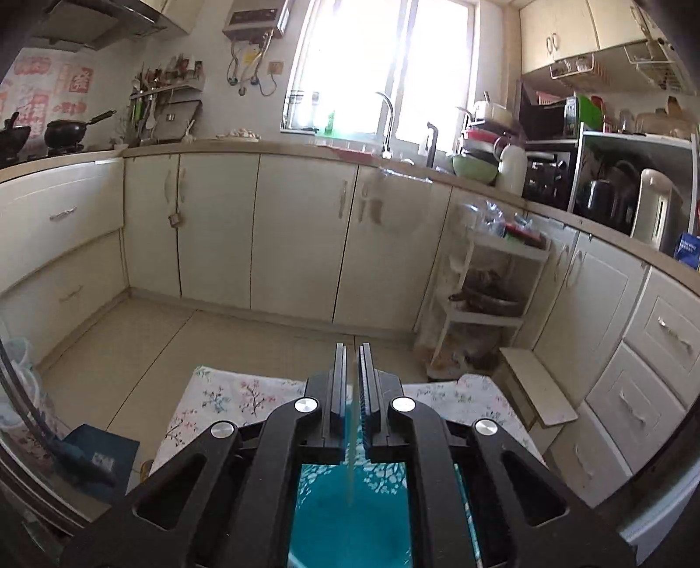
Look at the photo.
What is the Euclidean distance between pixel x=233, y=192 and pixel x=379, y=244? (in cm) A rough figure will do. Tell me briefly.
About 61 cm apart.
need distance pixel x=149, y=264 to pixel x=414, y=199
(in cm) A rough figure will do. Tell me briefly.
I get 120 cm.
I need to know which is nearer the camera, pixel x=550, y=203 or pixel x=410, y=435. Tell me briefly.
It looks like pixel x=410, y=435 is nearer.
